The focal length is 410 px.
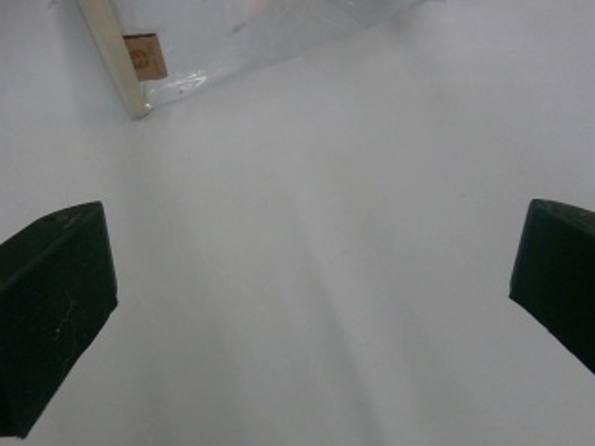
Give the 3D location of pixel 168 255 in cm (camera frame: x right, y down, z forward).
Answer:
(-7.4, 1.9, 22.9)

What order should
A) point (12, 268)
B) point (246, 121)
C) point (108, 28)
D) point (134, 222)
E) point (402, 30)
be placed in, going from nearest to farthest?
point (12, 268), point (108, 28), point (134, 222), point (246, 121), point (402, 30)

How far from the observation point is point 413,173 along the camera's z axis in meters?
0.25

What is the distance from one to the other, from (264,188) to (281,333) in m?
0.09

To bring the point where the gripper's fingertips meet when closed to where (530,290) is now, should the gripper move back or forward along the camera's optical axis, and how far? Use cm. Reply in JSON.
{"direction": "back", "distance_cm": 2.6}

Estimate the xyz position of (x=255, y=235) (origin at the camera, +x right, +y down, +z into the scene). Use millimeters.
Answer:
(-24, 7, 233)

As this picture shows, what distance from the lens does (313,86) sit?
26.6 cm

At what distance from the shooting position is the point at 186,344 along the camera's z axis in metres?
0.21

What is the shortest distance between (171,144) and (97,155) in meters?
0.05

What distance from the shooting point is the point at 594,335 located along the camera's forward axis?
7.4 centimetres

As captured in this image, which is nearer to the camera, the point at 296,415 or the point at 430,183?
the point at 296,415

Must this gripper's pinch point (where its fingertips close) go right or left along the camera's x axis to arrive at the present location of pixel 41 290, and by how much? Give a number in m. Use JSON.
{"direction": "left", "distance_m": 0.046}

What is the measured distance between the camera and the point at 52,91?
26.5cm

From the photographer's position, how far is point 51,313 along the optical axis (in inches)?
2.58

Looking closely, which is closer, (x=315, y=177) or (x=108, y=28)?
(x=108, y=28)

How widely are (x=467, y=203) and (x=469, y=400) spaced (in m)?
0.11

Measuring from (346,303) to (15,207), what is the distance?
0.21 meters

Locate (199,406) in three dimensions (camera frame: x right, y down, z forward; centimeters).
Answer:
(-5.0, 9.4, 20.4)

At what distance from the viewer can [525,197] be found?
24.0 centimetres

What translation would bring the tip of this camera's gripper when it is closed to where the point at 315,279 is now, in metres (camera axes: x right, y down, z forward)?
(0.005, 0.025, 0.112)

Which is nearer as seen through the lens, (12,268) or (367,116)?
(12,268)

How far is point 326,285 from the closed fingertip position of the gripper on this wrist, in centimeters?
11.5

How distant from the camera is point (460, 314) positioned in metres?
0.22

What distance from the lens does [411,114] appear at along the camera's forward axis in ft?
0.85

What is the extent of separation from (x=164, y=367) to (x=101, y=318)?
145mm

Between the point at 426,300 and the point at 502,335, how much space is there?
0.04m

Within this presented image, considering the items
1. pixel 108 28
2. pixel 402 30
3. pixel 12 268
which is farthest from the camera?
pixel 402 30
